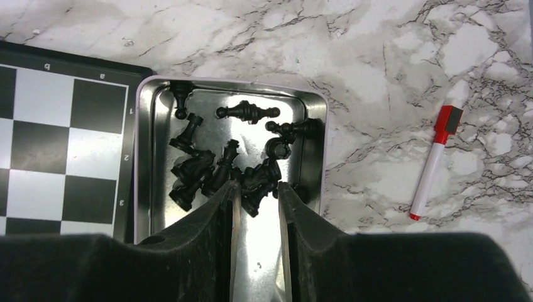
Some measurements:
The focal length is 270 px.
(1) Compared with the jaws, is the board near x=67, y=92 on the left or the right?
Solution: left
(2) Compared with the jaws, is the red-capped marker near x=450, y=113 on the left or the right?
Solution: right
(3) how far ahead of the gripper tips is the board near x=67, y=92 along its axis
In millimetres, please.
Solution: 59
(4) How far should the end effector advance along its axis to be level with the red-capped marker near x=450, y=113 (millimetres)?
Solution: 93
